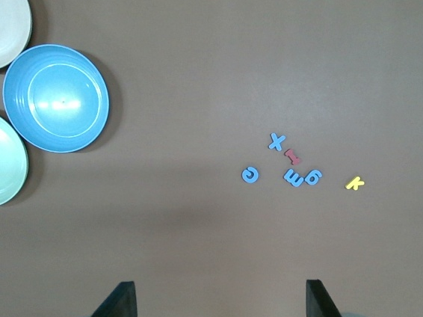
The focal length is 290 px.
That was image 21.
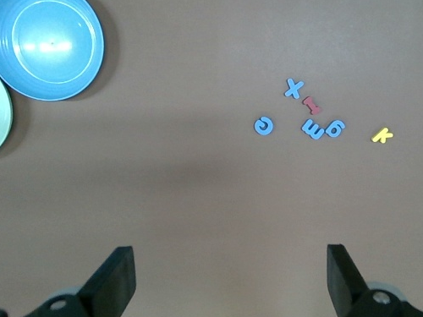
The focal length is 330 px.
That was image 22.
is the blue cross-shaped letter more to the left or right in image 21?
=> right
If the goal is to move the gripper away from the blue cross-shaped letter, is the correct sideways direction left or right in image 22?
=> left
